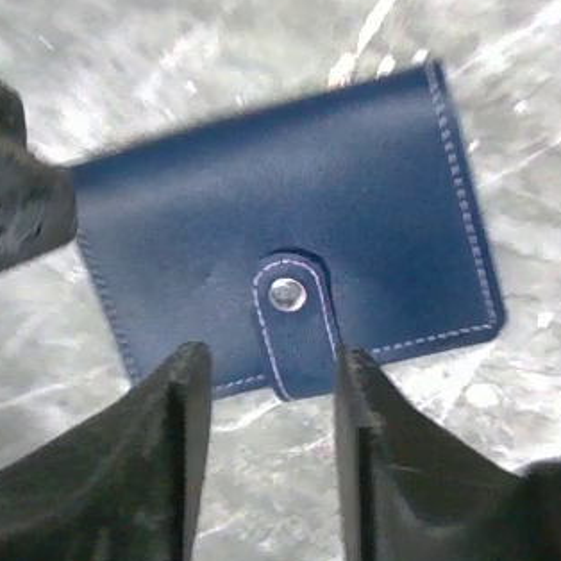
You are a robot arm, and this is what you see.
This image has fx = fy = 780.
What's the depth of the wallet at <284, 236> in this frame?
around 20.3 centimetres

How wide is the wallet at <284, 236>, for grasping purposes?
around 10.5 centimetres

